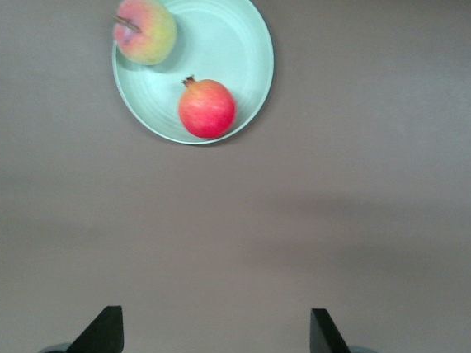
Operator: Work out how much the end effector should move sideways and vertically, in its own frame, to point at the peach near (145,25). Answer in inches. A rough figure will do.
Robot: Move 4 in left and 10 in up.
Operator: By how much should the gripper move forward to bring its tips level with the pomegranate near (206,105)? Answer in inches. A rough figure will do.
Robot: Roughly 11 in ahead of the tips.
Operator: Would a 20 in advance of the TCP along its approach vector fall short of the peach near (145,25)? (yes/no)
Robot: No
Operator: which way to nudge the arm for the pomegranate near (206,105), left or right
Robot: The pomegranate near (206,105)? left.
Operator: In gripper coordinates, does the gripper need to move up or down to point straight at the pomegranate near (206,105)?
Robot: You'd move up.
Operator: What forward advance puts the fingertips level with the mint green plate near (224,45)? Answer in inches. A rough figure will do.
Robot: 13 in more.
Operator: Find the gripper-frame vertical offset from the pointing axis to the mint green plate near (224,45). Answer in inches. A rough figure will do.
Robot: It's 10 in up.
